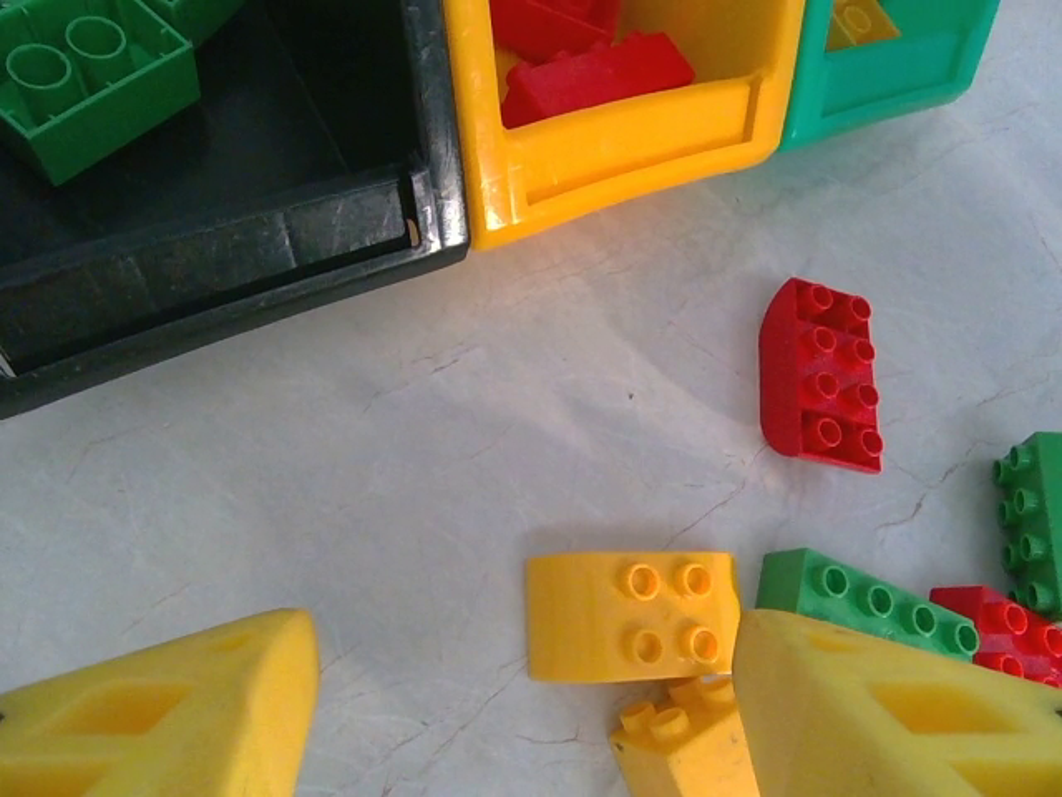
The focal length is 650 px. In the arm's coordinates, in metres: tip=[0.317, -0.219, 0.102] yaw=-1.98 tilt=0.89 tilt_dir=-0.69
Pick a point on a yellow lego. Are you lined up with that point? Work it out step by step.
Yellow lego: pixel (634, 616)
Where the gripper would land if it went straight down: (421, 656)
Gap right in the image ≈ 0.049 m
Gap up in the image ≈ 0.009 m
Image right, in the arm's axes = (cos(yaw), sin(yaw)) = (cos(-1.98), sin(-1.98)) = (-0.398, -0.917)
Image up, in the arm's axes = (-sin(yaw), cos(yaw)) = (0.917, -0.398)
Move = gap right * image right + gap up * image up = 0.049 * (-0.398, -0.917) + 0.009 * (0.917, -0.398) = (-0.011, -0.049) m
Target = tip + move = (0.317, -0.219) + (-0.011, -0.049) = (0.306, -0.268) m
Length of the move = sqrt((-0.011)^2 + (-0.049)^2) = 0.050 m
Lined up (within 0.02 m)? 0.050 >= 0.02, so no
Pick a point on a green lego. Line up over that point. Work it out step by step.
Green lego: pixel (863, 606)
Where the gripper would land if it went straight down: (421, 656)
Gap right in the image ≈ 0.121 m
Gap up in the image ≈ 0.013 m
Image right, in the arm's axes = (cos(yaw), sin(yaw)) = (cos(-1.98), sin(-1.98)) = (-0.398, -0.917)
Image up, in the arm's axes = (-sin(yaw), cos(yaw)) = (0.917, -0.398)
Move = gap right * image right + gap up * image up = 0.121 * (-0.398, -0.917) + 0.013 * (0.917, -0.398) = (-0.036, -0.116) m
Target = tip + move = (0.317, -0.219) + (-0.036, -0.116) = (0.281, -0.335) m
Length of the move = sqrt((-0.036)^2 + (-0.116)^2) = 0.121 m
Lined up to begin with (within 0.02 m)? 0.121 >= 0.02, so no
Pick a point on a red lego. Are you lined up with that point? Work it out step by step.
Red lego: pixel (822, 374)
Where the gripper would land if it went straight down: (421, 656)
Gap right in the image ≈ 0.120 m
Gap up in the image ≈ 0.085 m
Image right, in the arm's axes = (cos(yaw), sin(yaw)) = (cos(-1.98), sin(-1.98)) = (-0.398, -0.917)
Image up, in the arm's axes = (-sin(yaw), cos(yaw)) = (0.917, -0.398)
Move = gap right * image right + gap up * image up = 0.120 * (-0.398, -0.917) + 0.085 * (0.917, -0.398) = (0.030, -0.144) m
Target = tip + move = (0.317, -0.219) + (0.030, -0.144) = (0.347, -0.363) m
Length of the move = sqrt(0.030^2 + (-0.144)^2) = 0.147 m
Lined up (within 0.02 m)? 0.147 >= 0.02, so no
